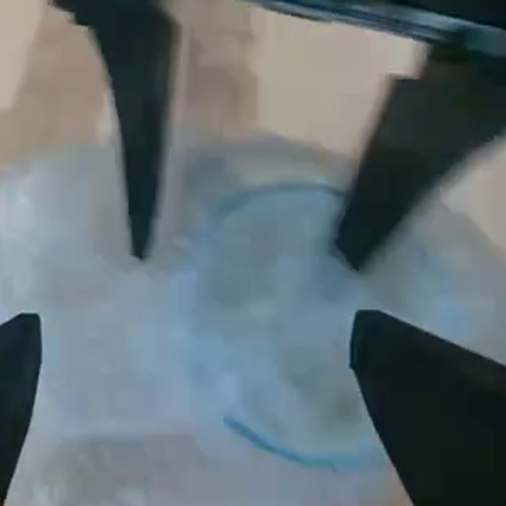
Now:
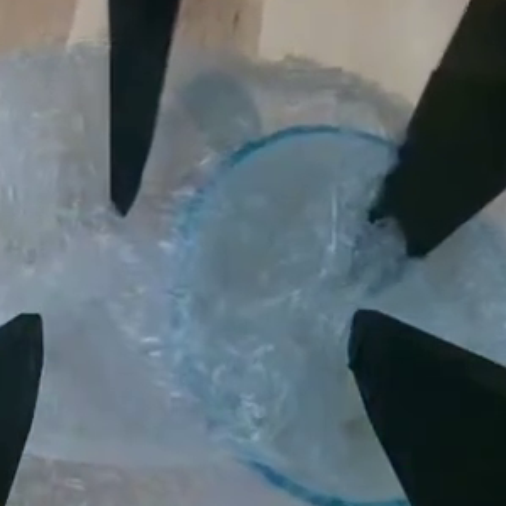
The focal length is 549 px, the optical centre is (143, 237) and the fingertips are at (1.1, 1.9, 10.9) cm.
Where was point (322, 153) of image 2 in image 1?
[290, 204]
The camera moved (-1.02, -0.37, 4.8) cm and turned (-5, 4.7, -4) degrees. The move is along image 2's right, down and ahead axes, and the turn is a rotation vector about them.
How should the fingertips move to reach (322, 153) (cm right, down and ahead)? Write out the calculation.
In image 1: (290, 204)
Lens distortion: small
Without the rotation = (290, 204) rotated by (5, -4.7, 4) degrees = (247, 165)
Parallax in x = 247 − 322 = -75 px
Pixels from centre = 247 − 143 = 104 px
Depth = (focal length × move right − pixels from centre × move ahead) / parallax = (549 × (-1.02) − 104 × 4.8) / (-75) = (-559.98 − 499.2) / (-75) = -1059.18 / (-75) = 14.1 cm
Right of the camera = (x − centre x) × depth / focal length = (322 − 143) × 14.1 / 549 = 4.6 cm
Down from the camera = (y − centre y) × depth / focal length = (153 − 237) × 14.1 / 549 = -2.2 cm
Offset = (right, down, depth) − fingertips = (4.6, -2.2, 14.1) − (1.1, 1.9, 10.9) = (3.5, -4.1, 3.2) cm
Would closing now pinch that exact spot? no
